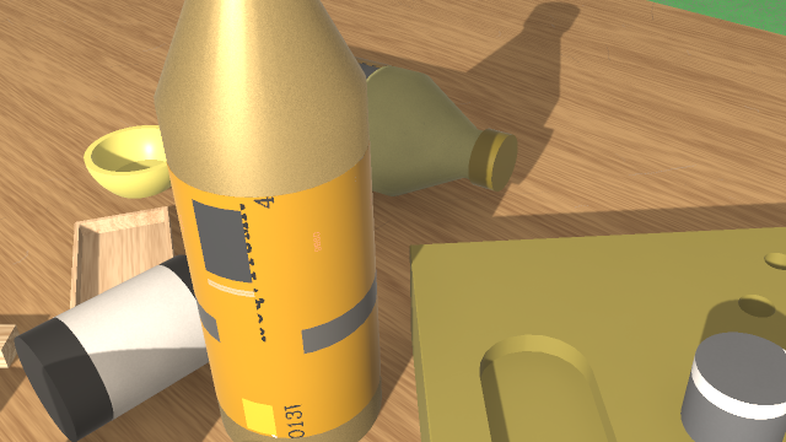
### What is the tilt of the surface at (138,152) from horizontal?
59°

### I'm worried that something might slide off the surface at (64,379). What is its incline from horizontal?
49°

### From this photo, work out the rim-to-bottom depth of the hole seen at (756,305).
1 cm

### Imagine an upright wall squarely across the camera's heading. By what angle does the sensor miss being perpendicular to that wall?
55°

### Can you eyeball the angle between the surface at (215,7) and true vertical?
26°

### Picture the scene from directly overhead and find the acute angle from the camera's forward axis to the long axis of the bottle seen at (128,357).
47°

